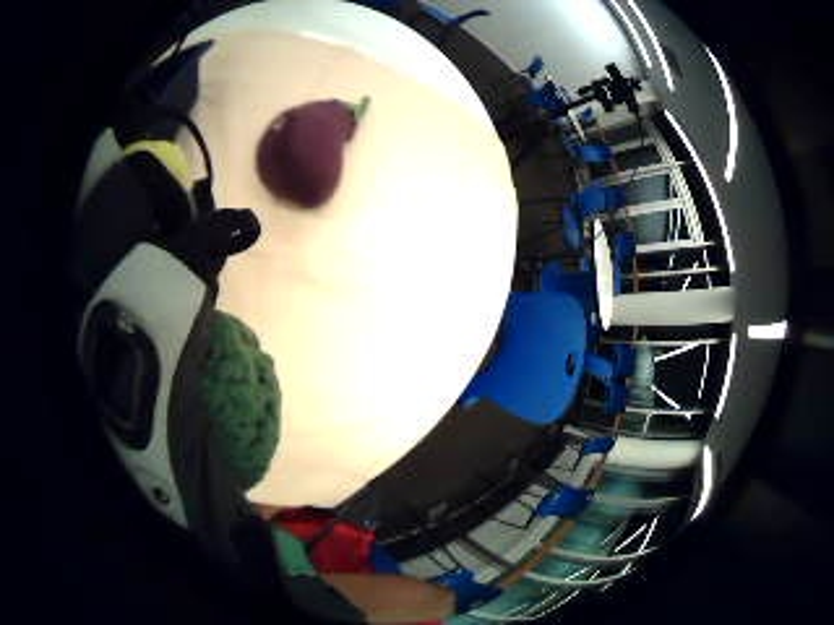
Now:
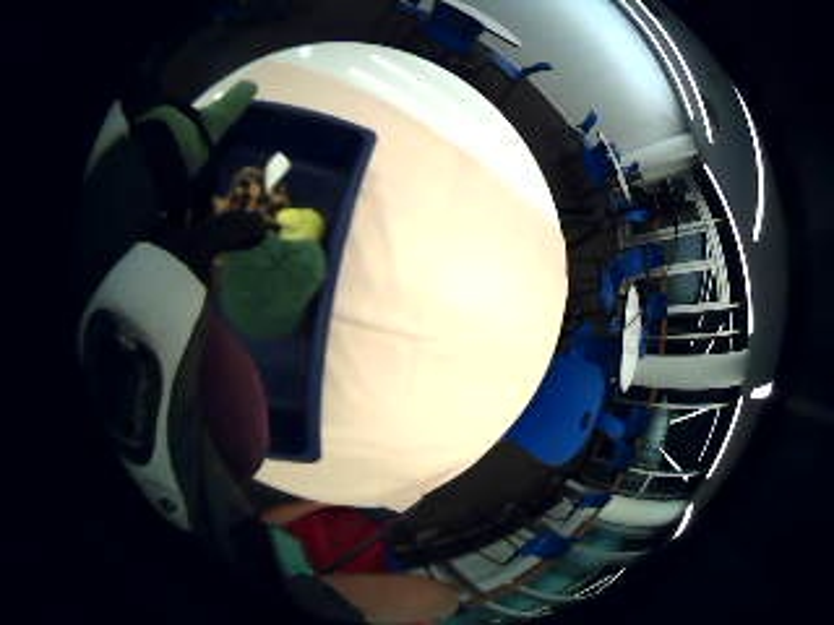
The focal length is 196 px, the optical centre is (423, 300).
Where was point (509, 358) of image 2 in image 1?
[437, 276]
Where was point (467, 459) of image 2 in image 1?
[406, 437]
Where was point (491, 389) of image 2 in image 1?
[414, 326]
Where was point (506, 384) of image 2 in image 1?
[442, 317]
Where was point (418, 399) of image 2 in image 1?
[279, 348]
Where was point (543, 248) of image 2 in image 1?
[471, 143]
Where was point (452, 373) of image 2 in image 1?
[330, 301]
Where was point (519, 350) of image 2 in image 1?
[454, 266]
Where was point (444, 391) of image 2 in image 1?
[322, 333]
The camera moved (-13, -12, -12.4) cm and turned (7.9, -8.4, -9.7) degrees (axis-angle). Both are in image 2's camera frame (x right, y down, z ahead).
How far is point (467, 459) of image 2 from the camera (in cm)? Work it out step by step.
Same point in image 1: (406, 437)
Lens distortion: too large to triangulate
Depth ≈ 36.6 cm
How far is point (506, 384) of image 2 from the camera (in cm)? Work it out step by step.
Same point in image 1: (442, 317)
Lens distortion: too large to triangulate
Depth ≈ 41.8 cm
